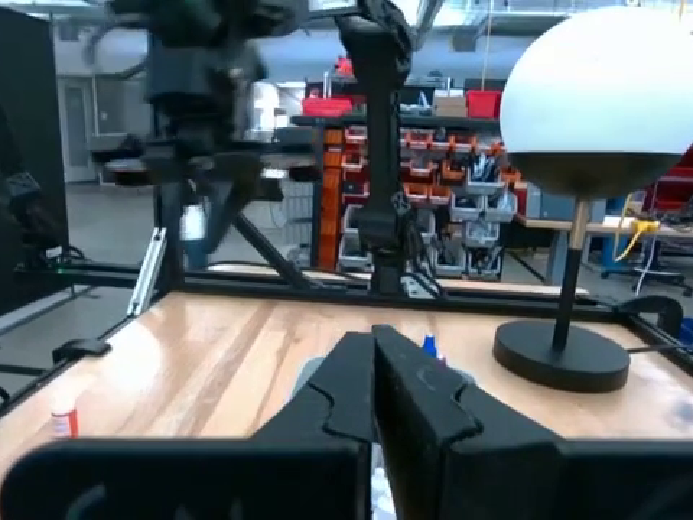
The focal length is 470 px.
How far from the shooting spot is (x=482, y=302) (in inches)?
29.81

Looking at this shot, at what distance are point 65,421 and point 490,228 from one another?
2.14m

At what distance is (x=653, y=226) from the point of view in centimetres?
215.1

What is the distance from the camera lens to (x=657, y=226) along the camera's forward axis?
85.19 inches

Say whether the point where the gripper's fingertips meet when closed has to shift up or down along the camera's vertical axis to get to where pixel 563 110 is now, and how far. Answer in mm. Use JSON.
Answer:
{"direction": "up", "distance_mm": 169}

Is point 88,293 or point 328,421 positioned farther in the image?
point 88,293

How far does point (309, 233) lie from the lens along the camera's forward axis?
112.31 inches

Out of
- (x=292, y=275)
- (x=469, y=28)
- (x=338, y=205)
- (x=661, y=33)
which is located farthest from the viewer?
(x=469, y=28)

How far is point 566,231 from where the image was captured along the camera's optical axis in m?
2.56

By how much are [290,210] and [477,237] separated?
118.0cm

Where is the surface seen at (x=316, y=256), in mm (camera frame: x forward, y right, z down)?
(2848, -182, -21)

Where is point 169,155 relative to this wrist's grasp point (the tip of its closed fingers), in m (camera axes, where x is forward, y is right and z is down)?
(0.234, -0.137, -0.097)

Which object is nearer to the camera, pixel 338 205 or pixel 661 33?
pixel 661 33

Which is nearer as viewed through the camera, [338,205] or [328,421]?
[328,421]

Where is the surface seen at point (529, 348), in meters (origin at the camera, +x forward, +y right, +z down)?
(0.569, 0.217, 0.106)

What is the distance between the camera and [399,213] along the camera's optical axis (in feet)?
2.33

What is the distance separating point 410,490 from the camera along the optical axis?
7.5cm

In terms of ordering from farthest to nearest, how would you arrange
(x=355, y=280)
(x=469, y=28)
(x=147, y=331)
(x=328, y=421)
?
(x=469, y=28) → (x=355, y=280) → (x=147, y=331) → (x=328, y=421)

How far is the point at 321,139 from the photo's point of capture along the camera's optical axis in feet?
1.14

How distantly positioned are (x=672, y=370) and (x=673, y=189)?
3.79 metres

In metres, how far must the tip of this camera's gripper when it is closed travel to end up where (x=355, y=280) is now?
0.71

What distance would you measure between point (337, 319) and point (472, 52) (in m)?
4.50

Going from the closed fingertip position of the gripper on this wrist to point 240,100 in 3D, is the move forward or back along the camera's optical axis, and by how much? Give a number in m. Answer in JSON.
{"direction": "forward", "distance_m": 0.248}

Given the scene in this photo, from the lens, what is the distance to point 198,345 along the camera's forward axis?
0.58 meters

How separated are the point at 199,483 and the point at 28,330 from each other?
10.204ft

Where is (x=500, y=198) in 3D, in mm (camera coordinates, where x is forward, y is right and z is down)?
(2266, 728, -291)

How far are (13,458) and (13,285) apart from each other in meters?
2.81
